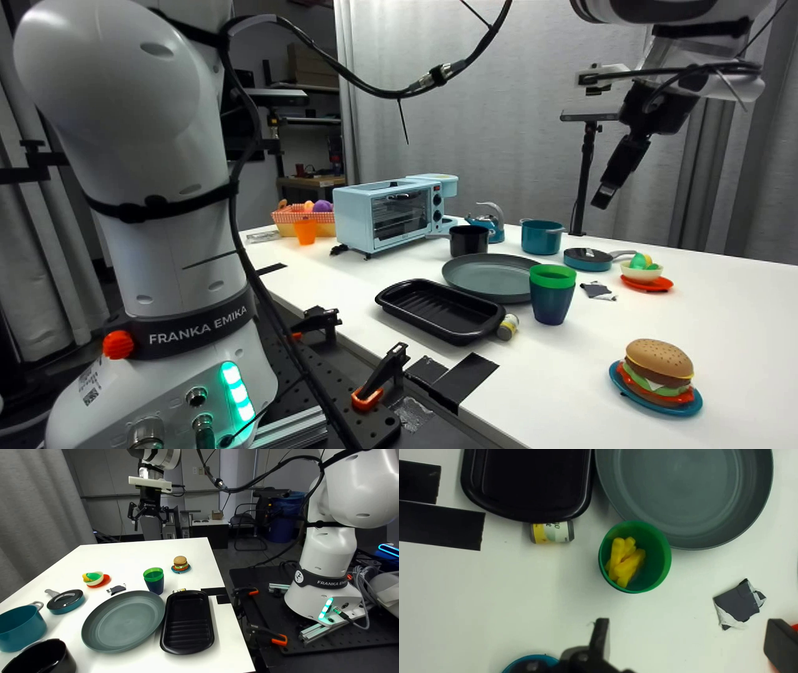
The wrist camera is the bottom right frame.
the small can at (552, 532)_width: 2.5 centimeters.
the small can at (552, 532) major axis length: 5.2 centimeters.
